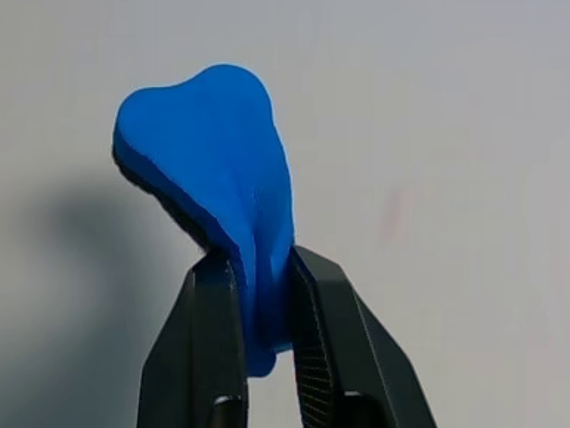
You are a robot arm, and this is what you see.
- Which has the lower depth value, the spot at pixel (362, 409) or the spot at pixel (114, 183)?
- That would be the spot at pixel (362, 409).
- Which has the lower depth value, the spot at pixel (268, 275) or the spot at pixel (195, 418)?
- That would be the spot at pixel (195, 418).
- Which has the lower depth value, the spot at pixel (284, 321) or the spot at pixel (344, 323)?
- That would be the spot at pixel (344, 323).
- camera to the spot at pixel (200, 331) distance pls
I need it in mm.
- 94 mm, roughly.
